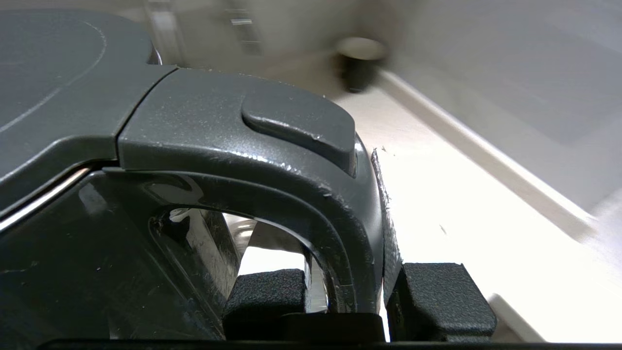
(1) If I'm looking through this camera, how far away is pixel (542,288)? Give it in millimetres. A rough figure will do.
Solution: 447 mm
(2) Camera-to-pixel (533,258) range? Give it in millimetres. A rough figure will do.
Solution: 478 mm
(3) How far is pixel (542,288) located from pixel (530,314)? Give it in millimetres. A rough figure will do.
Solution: 47 mm
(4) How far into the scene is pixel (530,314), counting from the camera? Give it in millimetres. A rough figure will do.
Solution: 426 mm
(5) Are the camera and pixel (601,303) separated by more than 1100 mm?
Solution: Nope
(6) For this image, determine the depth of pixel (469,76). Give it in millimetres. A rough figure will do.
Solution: 540 mm
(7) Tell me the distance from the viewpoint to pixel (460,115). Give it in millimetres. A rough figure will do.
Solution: 589 mm
